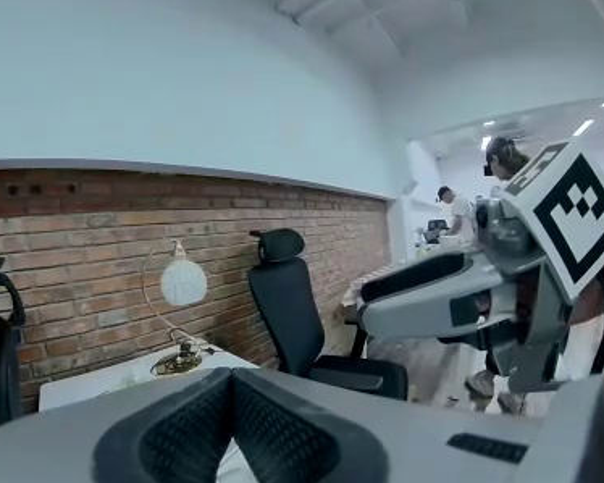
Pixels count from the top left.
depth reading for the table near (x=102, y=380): 0.488 m
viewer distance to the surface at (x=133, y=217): 0.718 m
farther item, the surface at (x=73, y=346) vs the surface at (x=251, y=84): The surface at (x=251, y=84)
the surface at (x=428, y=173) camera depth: 4.933 m
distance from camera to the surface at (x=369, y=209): 2.526 m
